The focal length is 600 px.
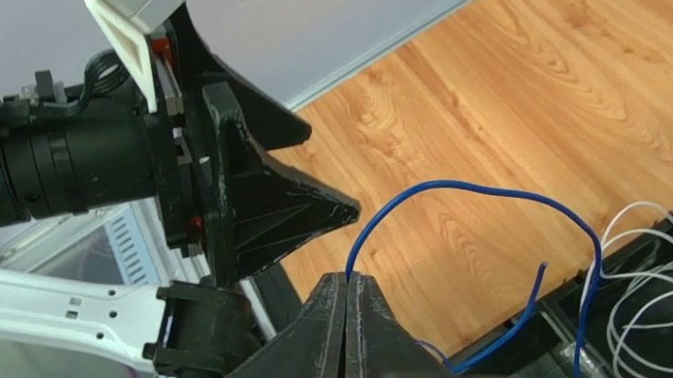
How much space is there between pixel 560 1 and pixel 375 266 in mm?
384

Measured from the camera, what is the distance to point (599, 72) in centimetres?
63.6

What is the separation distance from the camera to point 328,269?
61.1cm

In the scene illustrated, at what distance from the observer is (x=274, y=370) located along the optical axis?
84mm

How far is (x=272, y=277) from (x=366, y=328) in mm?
534

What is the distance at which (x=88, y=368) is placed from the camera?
25.17 inches

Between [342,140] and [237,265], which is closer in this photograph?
[237,265]

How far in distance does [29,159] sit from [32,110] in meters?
0.020

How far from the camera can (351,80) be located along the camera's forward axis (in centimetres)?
72.7

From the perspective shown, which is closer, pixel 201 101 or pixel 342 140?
pixel 201 101

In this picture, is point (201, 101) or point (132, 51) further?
point (201, 101)

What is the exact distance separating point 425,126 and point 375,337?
581 mm

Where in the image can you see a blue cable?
(484, 189)

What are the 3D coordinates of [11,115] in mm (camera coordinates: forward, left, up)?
(243, 132, 30)

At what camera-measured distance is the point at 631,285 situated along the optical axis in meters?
0.509

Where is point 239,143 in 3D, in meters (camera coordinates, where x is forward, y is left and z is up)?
(0.241, 0.039, 0.018)

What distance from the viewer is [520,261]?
1.833 ft

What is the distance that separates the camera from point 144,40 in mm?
231
